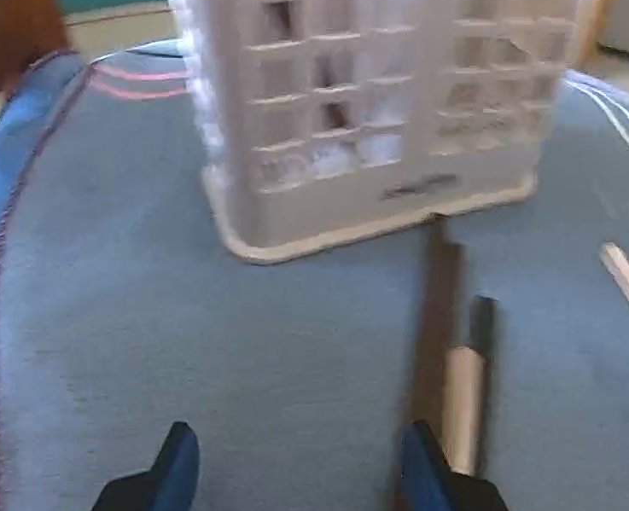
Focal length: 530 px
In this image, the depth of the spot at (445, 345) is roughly 6.5 in.
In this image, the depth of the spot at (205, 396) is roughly 6.1 in.
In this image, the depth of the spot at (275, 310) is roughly 7.1 in.
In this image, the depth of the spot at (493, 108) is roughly 7.3 in.
